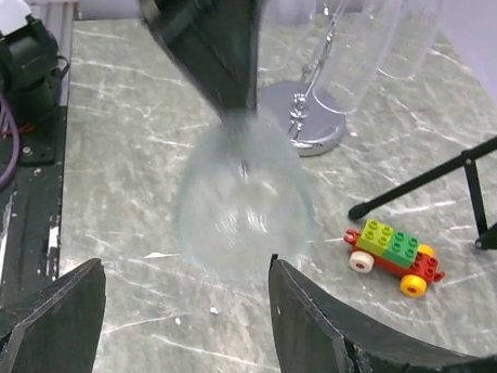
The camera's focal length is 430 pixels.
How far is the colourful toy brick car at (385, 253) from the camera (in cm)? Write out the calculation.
Actual size ≈ 11.9 cm
Edges: (346, 235), (440, 280)
Size in the image = √((440 − 346)² + (280 − 235)²) = 104 px
Depth = focal length × actual size ÷ size in the image = 430 × 11.9 ÷ 104 = 49.2 cm
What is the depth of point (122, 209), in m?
0.553
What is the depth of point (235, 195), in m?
0.229
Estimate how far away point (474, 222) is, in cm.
57.2
